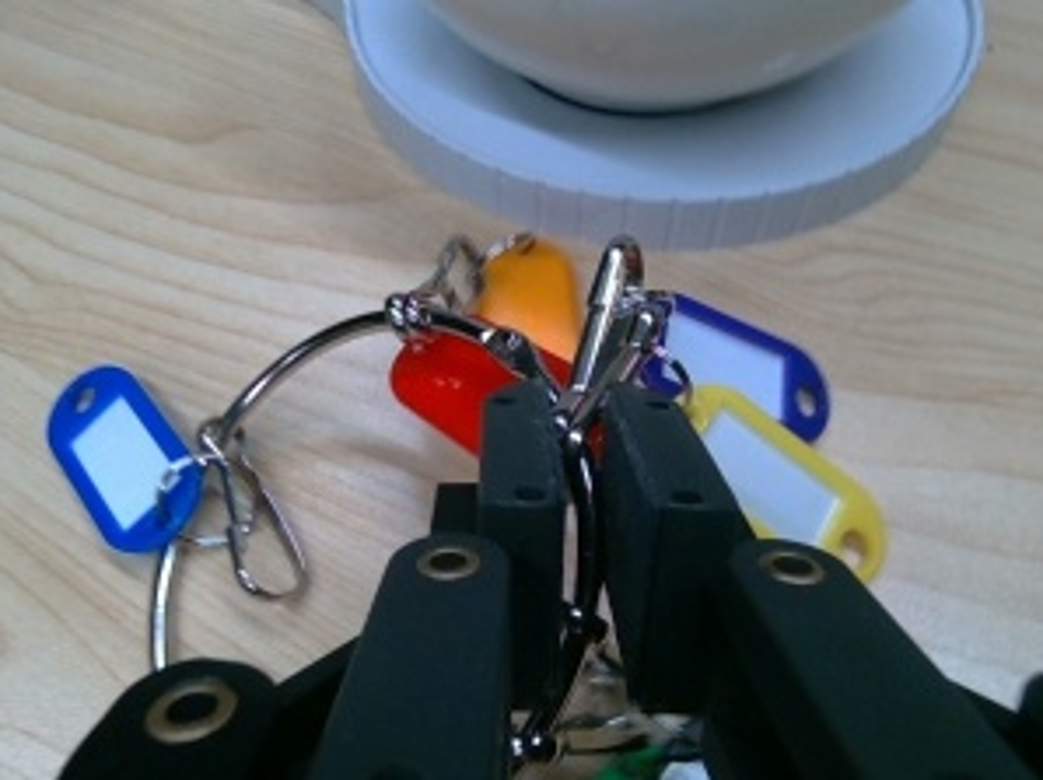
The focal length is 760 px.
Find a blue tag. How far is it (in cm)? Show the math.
Pixel: (120, 449)
Opposite edges: (77, 491), (170, 429)
Size in the image = √((170 - 77)² + (491 - 429)²) = 112 px
True size ≈ 2.0 cm
Distance from the camera = focal length × true size / size in the image = 760 × 2.0 / 112 = 13.6 cm
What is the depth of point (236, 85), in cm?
21.2
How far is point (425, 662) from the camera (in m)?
0.06
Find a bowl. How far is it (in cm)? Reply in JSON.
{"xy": [642, 57], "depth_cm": 14.1}
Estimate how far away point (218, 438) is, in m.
0.15
